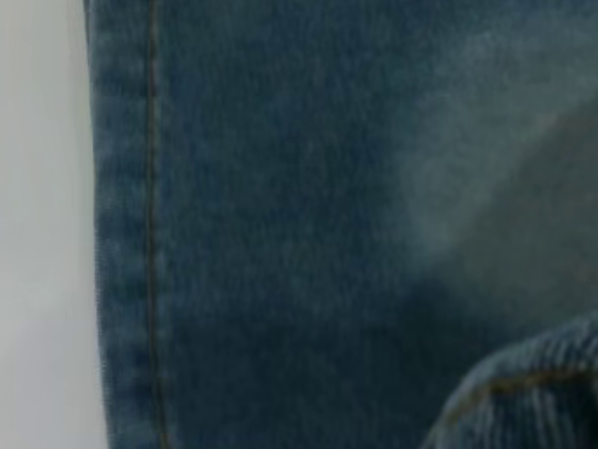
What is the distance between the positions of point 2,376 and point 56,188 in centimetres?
5.2

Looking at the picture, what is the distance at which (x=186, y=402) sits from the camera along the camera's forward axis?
10.81 inches

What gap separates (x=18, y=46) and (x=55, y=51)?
11 mm

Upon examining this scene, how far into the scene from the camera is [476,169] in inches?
11.19

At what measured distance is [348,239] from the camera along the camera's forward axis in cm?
28.2

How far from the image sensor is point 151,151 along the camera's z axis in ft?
0.95

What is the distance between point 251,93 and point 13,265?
79 millimetres

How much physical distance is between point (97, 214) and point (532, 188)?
0.380ft

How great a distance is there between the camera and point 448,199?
0.928 feet

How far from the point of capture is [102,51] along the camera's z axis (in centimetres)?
29.9

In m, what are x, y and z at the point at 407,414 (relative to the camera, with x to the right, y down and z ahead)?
(0.027, 0.048, 0.272)

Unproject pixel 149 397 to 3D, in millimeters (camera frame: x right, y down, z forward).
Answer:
(-38, 44, 276)

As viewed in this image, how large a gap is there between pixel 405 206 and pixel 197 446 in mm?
82

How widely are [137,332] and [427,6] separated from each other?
0.12 metres

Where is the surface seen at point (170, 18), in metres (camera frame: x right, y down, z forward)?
(-0.036, -0.058, 0.300)

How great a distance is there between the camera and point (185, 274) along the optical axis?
0.923ft

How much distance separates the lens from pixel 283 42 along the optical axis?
0.29 meters

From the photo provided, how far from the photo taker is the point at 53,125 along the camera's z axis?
29.9 cm
